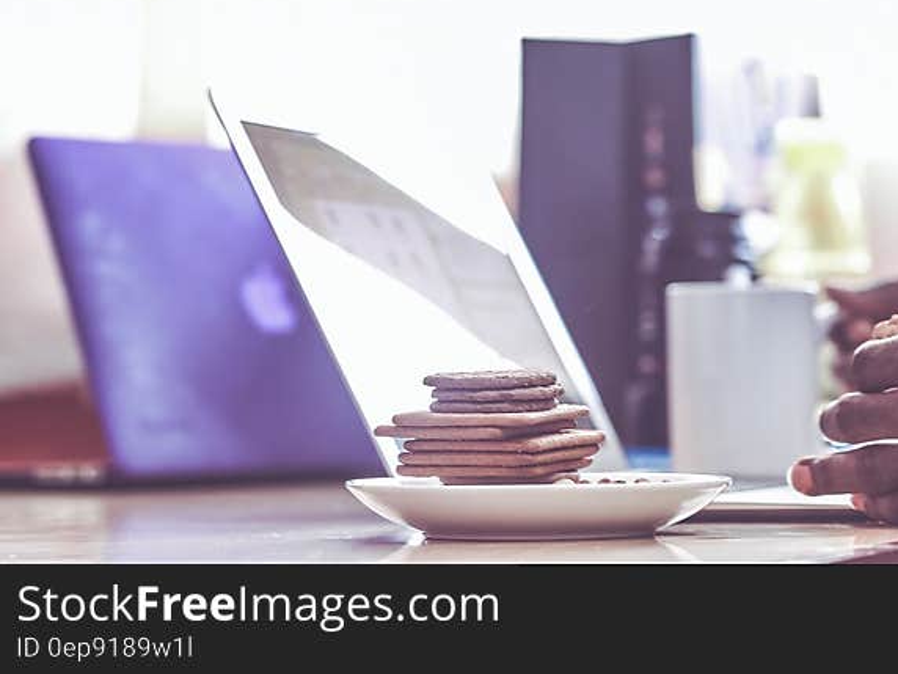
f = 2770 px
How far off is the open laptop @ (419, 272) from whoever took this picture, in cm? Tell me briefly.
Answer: The open laptop @ (419, 272) sits 133.9 cm from the camera.
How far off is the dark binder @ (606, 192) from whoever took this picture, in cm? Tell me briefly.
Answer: The dark binder @ (606, 192) sits 173.8 cm from the camera.
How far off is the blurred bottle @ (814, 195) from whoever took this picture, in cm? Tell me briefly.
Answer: The blurred bottle @ (814, 195) sits 276.4 cm from the camera.
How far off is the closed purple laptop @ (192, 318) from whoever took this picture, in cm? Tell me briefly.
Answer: The closed purple laptop @ (192, 318) sits 161.8 cm from the camera.
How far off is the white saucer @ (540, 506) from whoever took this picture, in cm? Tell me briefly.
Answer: The white saucer @ (540, 506) sits 110.7 cm from the camera.
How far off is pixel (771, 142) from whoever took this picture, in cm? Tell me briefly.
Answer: Pixel (771, 142) sits 288.3 cm from the camera.
